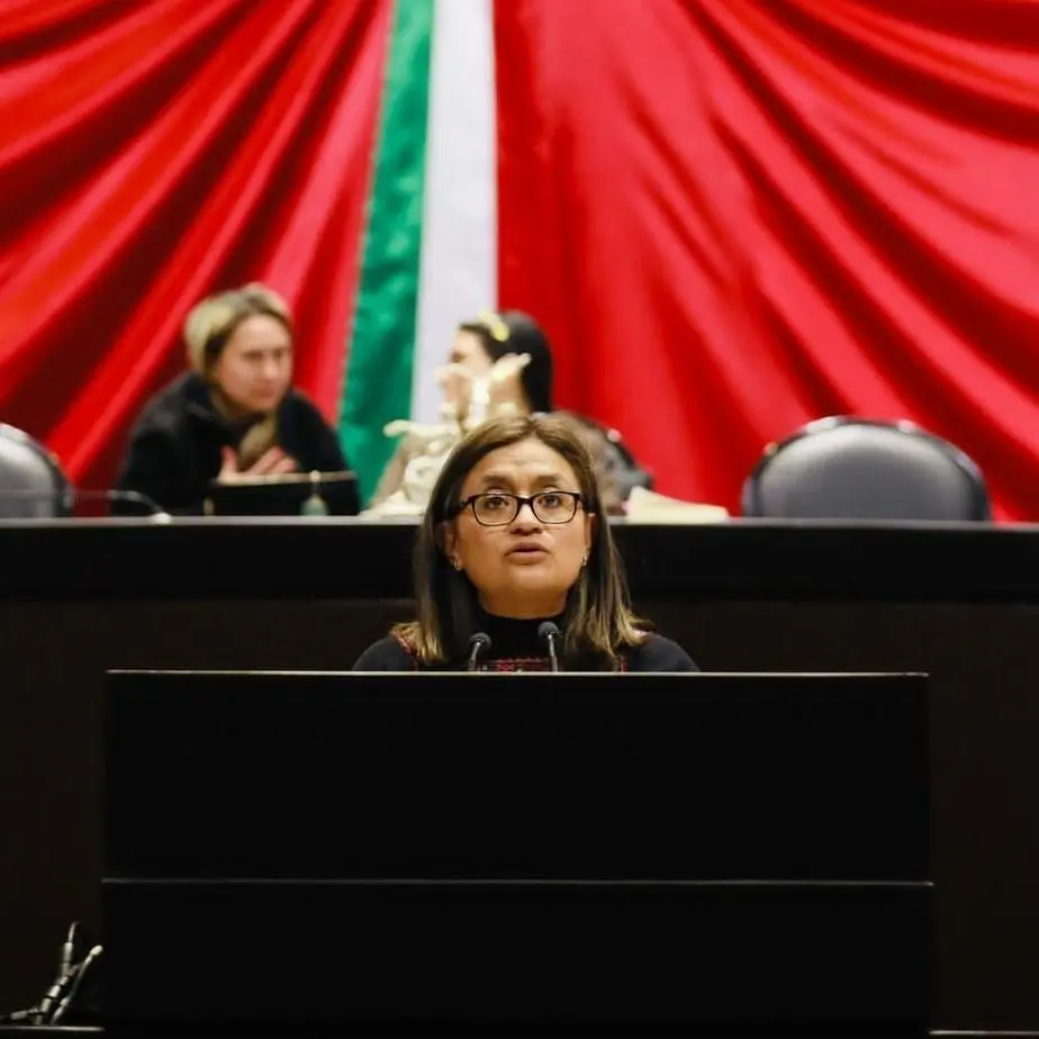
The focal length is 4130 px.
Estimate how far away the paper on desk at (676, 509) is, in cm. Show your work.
Edge pixels: (624, 507), (727, 510)
True size ≈ 14.5 cm
Size in pixels = √((727 - 624)² + (510 - 507)²) = 103 px
Distance from the camera = focal length · true size / size in pixels = 4130 · 14.5 / 103 = 581.4 cm
